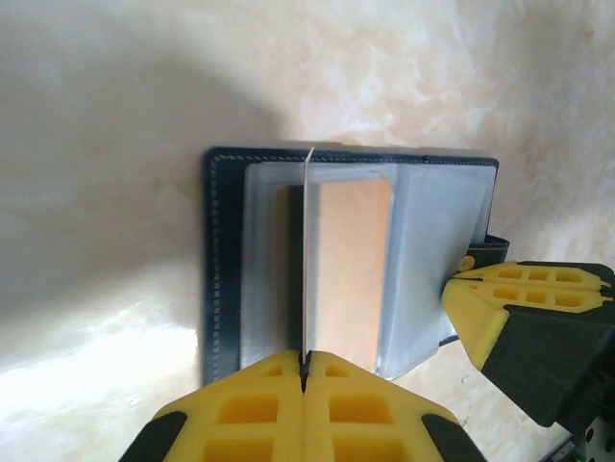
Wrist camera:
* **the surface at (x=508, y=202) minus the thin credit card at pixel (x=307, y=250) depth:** 9.2 centimeters
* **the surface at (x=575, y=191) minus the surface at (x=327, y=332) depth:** 12.5 centimeters
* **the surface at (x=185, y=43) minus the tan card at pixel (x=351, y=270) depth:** -4.1 centimeters
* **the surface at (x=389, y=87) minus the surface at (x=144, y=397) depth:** 3.0 centimeters
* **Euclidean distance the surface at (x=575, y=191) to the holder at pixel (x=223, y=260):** 27.4 centimeters
